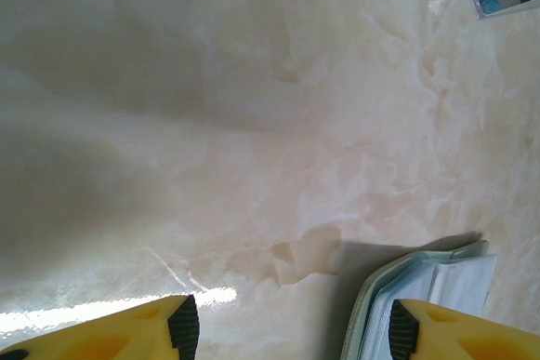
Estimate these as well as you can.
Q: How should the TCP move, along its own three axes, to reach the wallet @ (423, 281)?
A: Right 7.3 cm / down 6.9 cm / forward 9.2 cm.
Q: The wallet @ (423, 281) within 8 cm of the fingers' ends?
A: Nope.
